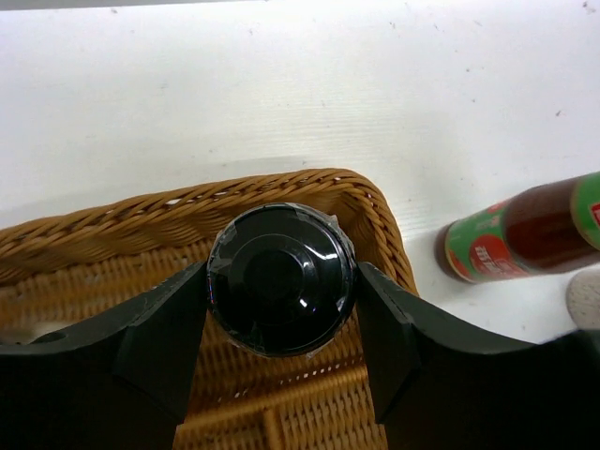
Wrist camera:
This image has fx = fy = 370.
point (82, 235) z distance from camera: 0.212 m
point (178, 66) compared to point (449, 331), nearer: point (449, 331)
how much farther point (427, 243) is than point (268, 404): 0.098 m
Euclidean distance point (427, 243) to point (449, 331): 0.237 m
